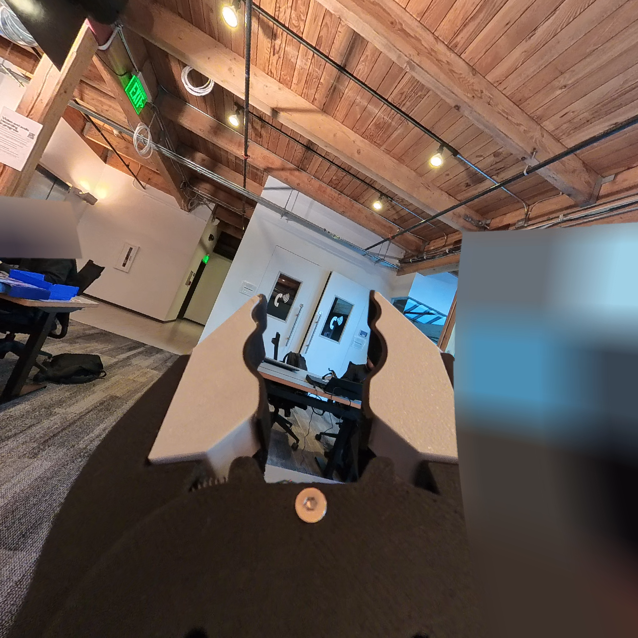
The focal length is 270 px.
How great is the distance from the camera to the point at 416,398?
0.076m

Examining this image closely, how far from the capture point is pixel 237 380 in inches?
3.23

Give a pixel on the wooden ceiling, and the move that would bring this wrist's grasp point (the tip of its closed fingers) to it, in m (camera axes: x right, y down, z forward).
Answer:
(397, 86), offset (0.704, -2.074, 2.252)

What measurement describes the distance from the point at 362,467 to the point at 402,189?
310.1 cm

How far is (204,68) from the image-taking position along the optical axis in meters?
2.661

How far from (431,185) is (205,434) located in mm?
4018

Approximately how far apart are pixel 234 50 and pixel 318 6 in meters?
1.088

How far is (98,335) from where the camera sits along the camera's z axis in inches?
148.44

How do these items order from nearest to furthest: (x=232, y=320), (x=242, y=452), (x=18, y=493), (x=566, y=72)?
1. (x=242, y=452)
2. (x=232, y=320)
3. (x=18, y=493)
4. (x=566, y=72)

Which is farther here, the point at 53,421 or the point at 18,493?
the point at 53,421

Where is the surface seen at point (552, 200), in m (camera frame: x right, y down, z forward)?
(2.508, -1.271, 2.879)

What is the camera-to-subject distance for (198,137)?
14.447ft

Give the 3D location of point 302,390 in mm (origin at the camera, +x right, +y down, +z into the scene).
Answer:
(-124, 527, 1978)

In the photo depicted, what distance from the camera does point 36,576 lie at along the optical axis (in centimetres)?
4.5

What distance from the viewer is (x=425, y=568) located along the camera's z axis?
0.043m

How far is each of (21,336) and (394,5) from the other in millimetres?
4308

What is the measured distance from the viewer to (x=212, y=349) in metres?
0.095

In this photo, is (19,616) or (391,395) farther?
(391,395)
